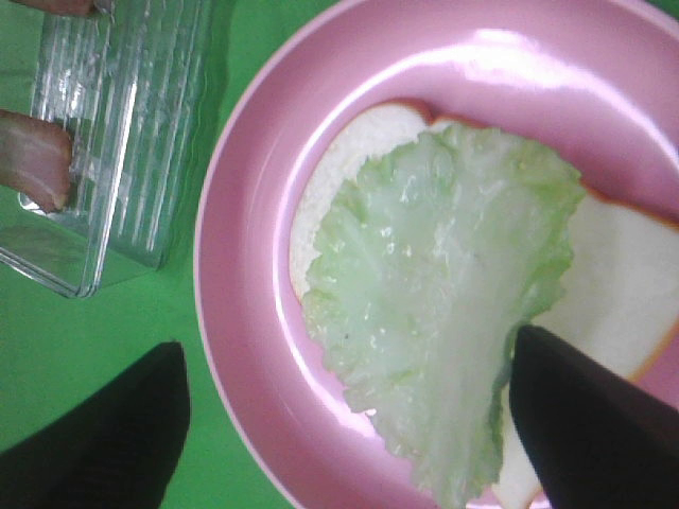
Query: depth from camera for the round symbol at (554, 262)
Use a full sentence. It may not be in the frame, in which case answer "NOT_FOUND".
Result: NOT_FOUND
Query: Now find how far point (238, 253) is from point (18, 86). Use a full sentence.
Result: The segment joining point (18, 86) and point (238, 253) has a length of 194 mm.
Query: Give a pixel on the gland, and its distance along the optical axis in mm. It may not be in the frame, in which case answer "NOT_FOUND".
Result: NOT_FOUND
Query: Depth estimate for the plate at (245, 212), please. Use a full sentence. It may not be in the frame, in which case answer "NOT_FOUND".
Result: Looking through the camera, the plate at (245, 212) is about 233 mm away.
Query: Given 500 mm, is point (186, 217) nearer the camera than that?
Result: Yes
